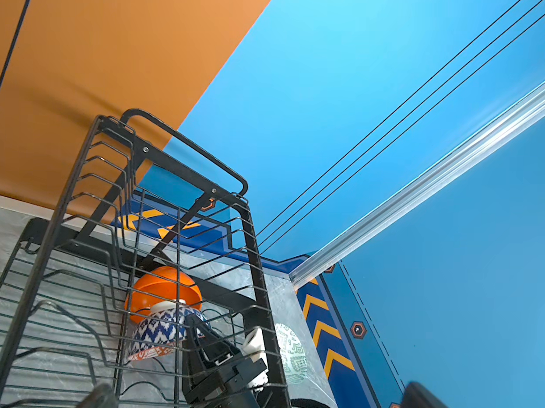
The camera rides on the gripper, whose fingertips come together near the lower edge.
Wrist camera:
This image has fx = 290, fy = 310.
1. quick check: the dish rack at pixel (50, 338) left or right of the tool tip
Going by the photo, left.
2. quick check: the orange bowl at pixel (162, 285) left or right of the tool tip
Going by the photo, left.
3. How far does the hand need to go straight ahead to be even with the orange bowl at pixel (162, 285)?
Around 11.4 inches forward.
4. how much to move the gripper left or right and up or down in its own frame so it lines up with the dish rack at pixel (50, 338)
In the end effector's frame, pointing the fingers straight at the dish rack at pixel (50, 338) calls for a shift of 10.3 inches left and 7.6 inches down.
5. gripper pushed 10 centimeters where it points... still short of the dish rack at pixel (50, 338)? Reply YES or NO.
YES
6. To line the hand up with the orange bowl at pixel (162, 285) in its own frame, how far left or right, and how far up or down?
Move the gripper 5.5 inches left and 6.6 inches down.
